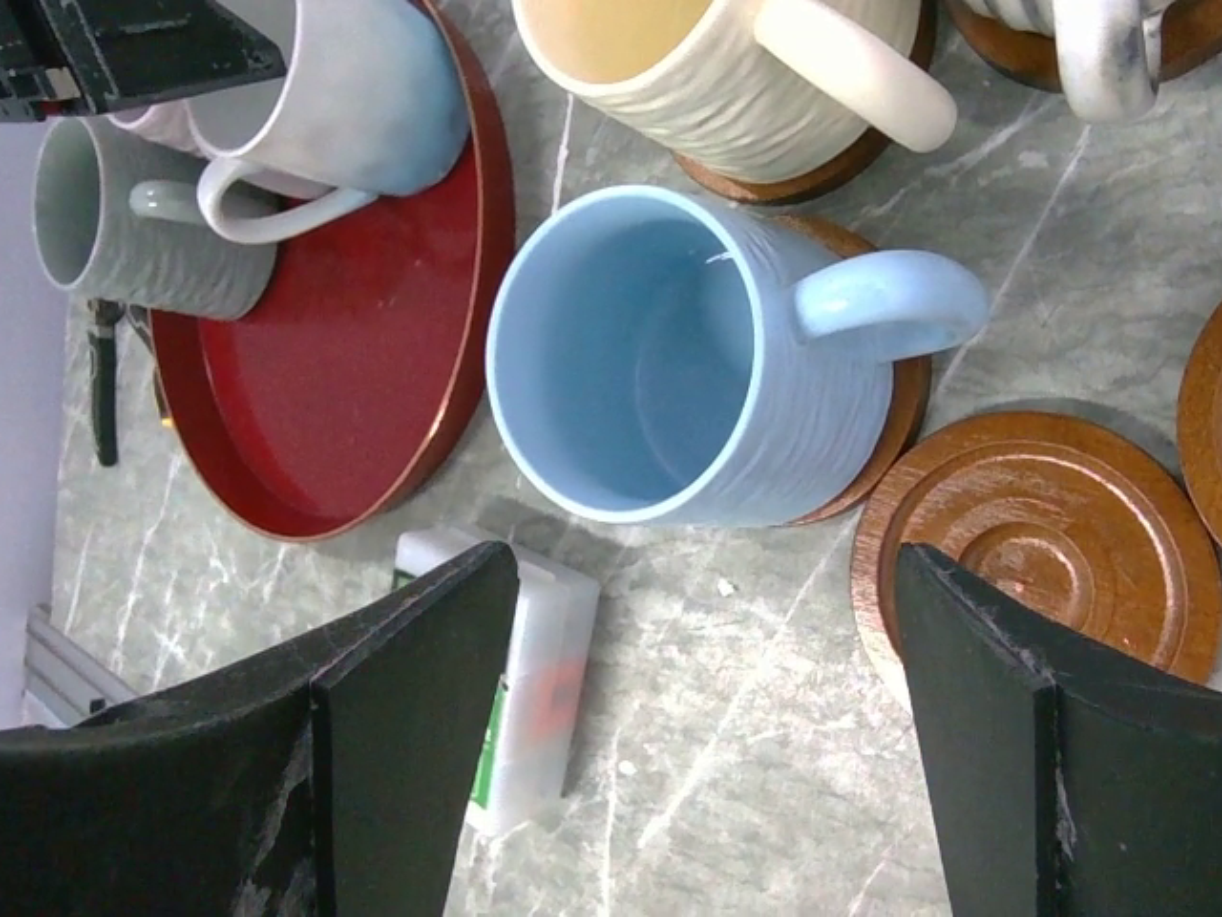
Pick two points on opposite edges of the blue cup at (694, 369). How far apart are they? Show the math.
Real span ≈ 12.2 cm
Endpoints: (492, 321), (887, 416)
Span in the image = √((887 − 492)² + (416 − 321)²) = 406 px
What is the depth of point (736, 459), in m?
0.21
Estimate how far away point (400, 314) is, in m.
0.41
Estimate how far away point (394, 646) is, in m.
0.10
